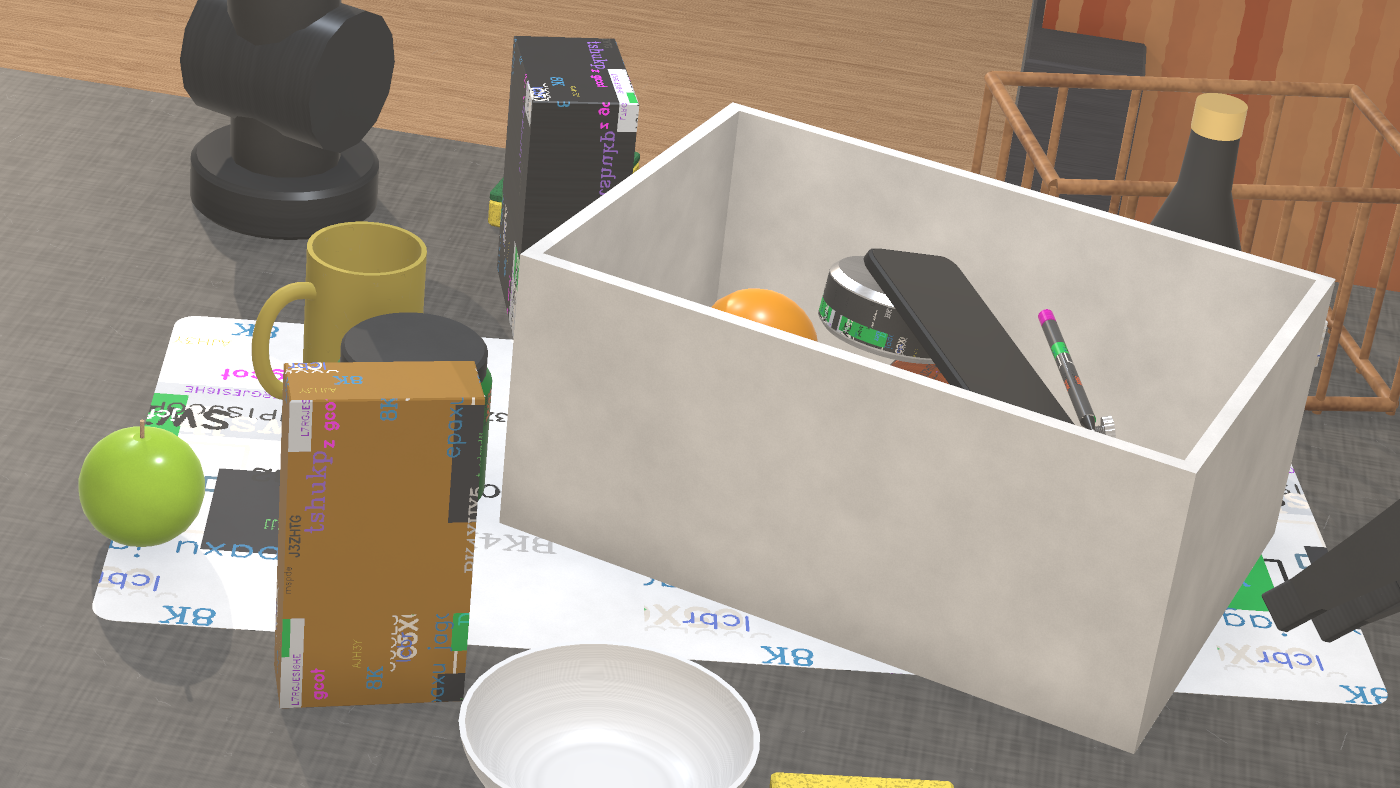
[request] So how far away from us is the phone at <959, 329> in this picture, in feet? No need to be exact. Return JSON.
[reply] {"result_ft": 5}
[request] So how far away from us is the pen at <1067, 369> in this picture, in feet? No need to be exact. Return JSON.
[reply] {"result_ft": 5}
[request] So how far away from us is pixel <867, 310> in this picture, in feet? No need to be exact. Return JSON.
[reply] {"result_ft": 5}
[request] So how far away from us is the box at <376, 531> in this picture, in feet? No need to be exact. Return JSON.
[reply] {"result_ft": 4}
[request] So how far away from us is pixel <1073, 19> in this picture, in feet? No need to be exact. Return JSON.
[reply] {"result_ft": 11}
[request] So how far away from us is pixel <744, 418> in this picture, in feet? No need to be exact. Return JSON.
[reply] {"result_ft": 5}
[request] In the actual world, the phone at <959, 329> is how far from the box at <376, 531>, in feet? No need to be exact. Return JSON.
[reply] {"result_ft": 1}
